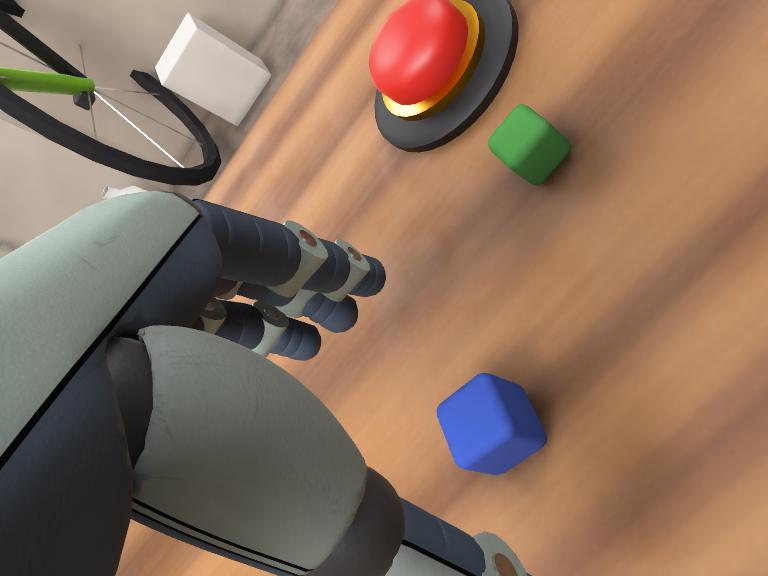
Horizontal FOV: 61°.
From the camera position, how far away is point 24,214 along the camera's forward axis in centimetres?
231.2

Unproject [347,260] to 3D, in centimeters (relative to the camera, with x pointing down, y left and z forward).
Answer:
(-0.7, 0.9, 16.6)

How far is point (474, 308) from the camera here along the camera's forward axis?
20.5cm

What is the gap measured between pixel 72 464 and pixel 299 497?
29 mm

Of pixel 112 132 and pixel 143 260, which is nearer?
pixel 143 260

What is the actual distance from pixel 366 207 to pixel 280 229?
0.389 feet

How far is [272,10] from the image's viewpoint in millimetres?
2354

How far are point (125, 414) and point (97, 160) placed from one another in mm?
1740

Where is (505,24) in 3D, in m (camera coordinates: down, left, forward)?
(-0.092, -0.042, 0.227)

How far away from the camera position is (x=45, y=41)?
7.003 ft

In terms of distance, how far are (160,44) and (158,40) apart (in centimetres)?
1.5

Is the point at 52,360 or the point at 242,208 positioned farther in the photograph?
the point at 242,208

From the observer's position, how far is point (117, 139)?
7.960ft

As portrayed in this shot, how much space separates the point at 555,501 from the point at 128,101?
2.50m

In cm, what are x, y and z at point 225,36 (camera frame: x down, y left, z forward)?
(-85.8, 54.0, 221.6)

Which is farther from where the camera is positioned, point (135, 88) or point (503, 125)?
point (135, 88)

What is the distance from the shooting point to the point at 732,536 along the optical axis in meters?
0.14

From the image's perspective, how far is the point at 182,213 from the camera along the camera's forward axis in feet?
0.36

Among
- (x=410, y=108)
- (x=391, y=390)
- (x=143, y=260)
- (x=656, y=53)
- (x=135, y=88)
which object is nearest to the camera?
(x=143, y=260)

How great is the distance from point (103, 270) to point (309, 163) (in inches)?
8.77

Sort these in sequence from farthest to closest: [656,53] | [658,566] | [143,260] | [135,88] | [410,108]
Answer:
[135,88], [410,108], [656,53], [658,566], [143,260]

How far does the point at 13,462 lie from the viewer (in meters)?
0.06

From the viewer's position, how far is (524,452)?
0.17 metres
